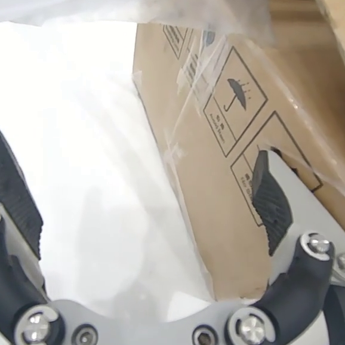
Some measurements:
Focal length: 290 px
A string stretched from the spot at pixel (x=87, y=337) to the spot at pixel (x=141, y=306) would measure 162 mm.
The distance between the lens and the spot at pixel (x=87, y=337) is 61 mm.
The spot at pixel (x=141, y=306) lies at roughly 211 mm from the camera.
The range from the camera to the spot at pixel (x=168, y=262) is 228 mm.
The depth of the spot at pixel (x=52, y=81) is 282 mm.
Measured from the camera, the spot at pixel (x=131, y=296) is 212 mm away.
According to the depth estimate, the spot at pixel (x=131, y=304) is 210 mm from the camera.
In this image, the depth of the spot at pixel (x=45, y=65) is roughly 290 mm.
